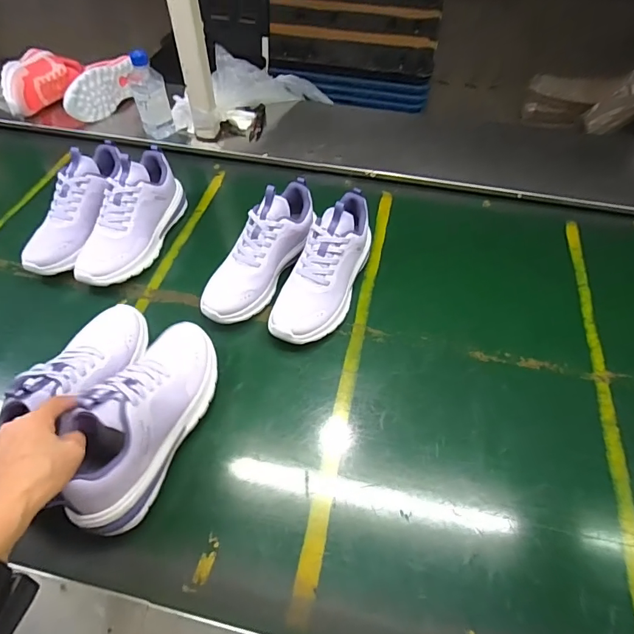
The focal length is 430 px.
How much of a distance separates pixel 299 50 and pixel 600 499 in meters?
2.098

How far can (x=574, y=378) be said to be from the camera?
2.048 feet

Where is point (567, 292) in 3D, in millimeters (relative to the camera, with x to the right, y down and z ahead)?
(439, -43, 749)

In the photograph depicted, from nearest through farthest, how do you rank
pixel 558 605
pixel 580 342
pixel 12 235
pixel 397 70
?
pixel 558 605
pixel 580 342
pixel 12 235
pixel 397 70

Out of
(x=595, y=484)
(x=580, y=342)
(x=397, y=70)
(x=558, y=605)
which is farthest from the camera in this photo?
(x=397, y=70)

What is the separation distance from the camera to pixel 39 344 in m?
0.653

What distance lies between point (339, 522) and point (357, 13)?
2406 mm

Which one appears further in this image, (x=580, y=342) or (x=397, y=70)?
(x=397, y=70)

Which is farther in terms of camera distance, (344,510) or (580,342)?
(580,342)

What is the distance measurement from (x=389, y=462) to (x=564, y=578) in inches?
8.66

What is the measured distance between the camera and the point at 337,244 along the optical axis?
0.632 metres

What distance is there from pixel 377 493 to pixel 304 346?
22.8 cm

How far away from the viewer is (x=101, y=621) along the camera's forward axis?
1.365ft

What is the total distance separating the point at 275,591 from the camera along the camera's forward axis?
45.4 cm

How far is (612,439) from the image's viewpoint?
567 millimetres

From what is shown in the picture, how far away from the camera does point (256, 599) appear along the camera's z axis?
448mm

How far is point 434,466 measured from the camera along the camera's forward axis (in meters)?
0.539

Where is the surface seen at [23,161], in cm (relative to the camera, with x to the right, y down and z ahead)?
(-110.3, -58.4, 161.1)

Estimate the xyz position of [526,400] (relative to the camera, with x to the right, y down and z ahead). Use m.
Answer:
(0.293, 0.117, 0.599)

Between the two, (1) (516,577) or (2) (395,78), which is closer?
(1) (516,577)

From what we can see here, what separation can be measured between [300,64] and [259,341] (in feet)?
6.049

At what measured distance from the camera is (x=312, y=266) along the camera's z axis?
630 mm

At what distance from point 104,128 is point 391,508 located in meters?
1.049
